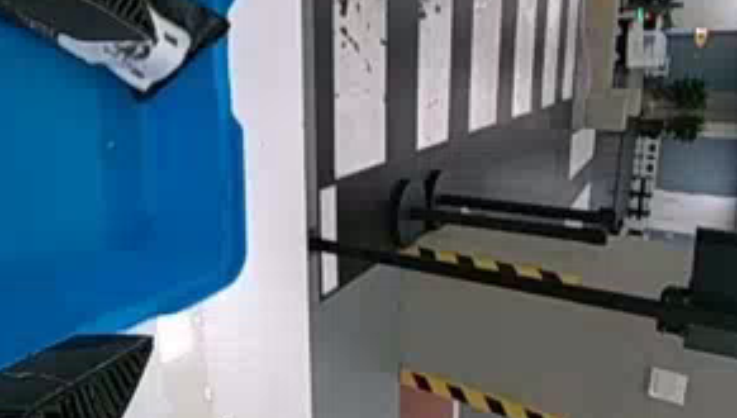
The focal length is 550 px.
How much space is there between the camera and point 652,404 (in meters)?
2.244

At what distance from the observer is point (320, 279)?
2.068 metres

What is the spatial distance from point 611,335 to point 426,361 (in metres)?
0.872

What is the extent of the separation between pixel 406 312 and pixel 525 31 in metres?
2.549

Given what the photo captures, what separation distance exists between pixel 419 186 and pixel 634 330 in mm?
1111

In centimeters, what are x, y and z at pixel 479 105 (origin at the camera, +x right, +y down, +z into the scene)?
(69.5, -65.4, 343.6)

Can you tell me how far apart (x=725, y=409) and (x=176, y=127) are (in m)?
2.404

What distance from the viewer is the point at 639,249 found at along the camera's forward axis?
265.0cm

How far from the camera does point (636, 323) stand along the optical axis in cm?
219.7

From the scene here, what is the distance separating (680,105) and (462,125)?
1173.0 centimetres

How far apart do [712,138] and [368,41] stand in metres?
12.416

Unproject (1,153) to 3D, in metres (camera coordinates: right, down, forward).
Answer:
(-0.221, -0.034, 0.318)

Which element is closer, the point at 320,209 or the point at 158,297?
the point at 158,297

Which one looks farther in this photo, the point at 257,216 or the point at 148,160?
the point at 257,216

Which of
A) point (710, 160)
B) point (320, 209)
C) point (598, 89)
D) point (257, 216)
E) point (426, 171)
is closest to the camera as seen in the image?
point (257, 216)

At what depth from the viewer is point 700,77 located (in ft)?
40.317

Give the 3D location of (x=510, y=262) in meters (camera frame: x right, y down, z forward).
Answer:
(0.638, 0.238, 2.511)

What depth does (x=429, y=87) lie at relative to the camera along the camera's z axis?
270.5 cm

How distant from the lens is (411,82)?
252.7 centimetres

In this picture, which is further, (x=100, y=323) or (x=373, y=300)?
(x=373, y=300)

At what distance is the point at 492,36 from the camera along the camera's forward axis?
3.456m

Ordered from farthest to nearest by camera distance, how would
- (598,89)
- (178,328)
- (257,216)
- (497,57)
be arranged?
(598,89) > (497,57) > (257,216) > (178,328)

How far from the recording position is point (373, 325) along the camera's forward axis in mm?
2519
